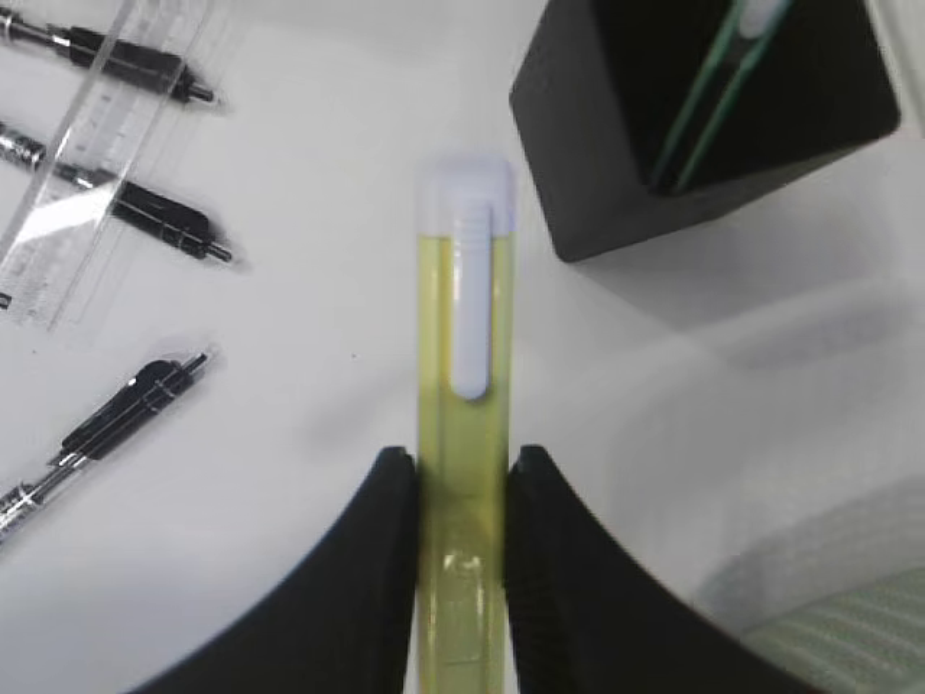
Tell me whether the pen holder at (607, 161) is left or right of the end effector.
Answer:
right
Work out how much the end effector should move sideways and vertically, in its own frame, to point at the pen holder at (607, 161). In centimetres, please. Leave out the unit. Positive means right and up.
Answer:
[4.4, 3.2]
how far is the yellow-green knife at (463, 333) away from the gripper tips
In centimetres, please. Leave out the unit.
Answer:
2.8
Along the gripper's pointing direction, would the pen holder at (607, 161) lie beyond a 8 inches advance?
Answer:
Nope.
